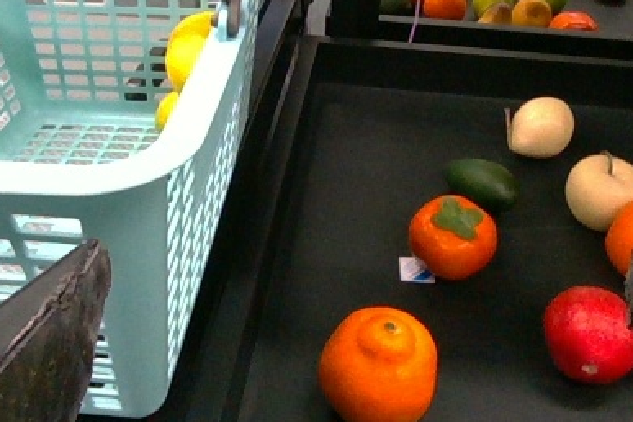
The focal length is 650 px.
The up/down offset of the small orange at pixel (378,363) from the tool axis, in the end effector's frame, is 32.0 cm down.
Compared with the fingertips, the small orange at pixel (378,363) sits off to the side by 4.2 cm to the right.
The fingertips would come level with the small orange at pixel (378,363) after a forward move of 25.1 cm.
